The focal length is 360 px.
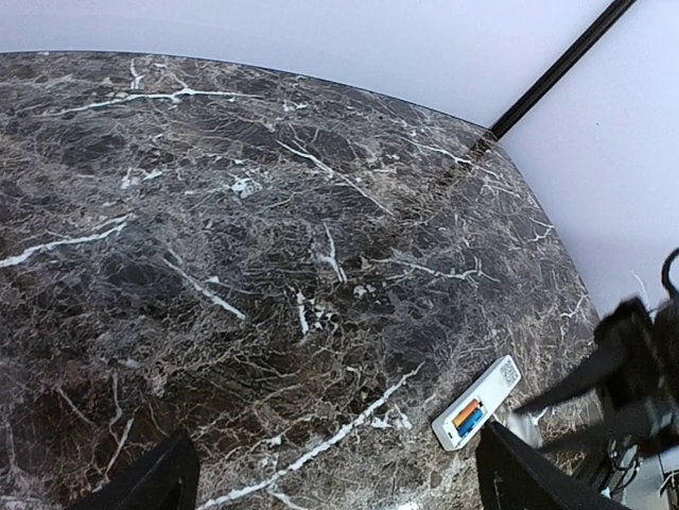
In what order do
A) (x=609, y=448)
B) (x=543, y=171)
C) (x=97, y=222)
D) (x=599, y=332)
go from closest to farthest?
(x=599, y=332)
(x=97, y=222)
(x=609, y=448)
(x=543, y=171)

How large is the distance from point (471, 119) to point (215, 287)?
31.25 inches

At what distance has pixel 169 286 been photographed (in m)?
0.27

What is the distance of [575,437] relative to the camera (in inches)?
6.01

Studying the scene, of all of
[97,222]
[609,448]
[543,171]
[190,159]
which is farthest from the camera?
[543,171]

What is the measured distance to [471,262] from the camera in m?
0.48

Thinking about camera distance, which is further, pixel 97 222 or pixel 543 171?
pixel 543 171

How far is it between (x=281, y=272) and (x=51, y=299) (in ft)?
0.66

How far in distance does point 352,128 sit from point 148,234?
1.124 feet

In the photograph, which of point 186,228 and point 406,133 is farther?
point 406,133

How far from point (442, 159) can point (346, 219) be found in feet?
0.96

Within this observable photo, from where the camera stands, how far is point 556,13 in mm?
564

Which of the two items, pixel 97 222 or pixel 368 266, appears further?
pixel 368 266

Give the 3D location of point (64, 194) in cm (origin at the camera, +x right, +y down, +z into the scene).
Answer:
(-23.7, -5.5, 26.1)

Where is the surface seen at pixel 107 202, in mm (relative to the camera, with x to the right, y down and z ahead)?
(-198, -48, 280)

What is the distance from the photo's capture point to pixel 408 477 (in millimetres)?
278

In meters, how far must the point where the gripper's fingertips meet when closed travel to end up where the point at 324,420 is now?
0.20

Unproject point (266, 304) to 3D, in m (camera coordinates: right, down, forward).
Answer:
(-0.054, 0.041, 0.307)

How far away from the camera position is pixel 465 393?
345mm

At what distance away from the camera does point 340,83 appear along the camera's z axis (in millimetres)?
609

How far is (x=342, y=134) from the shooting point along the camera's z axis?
1.615 ft

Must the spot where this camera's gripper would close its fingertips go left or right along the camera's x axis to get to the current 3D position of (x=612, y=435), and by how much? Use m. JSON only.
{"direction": "right", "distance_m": 0.152}

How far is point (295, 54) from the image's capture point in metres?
0.53

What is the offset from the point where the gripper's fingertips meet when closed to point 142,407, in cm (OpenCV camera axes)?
(-13.4, 5.1, 12.4)

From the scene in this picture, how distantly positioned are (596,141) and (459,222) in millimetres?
523

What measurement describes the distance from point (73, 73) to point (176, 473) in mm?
462

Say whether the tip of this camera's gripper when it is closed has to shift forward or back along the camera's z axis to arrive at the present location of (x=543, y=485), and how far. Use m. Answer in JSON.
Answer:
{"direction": "back", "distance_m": 0.036}
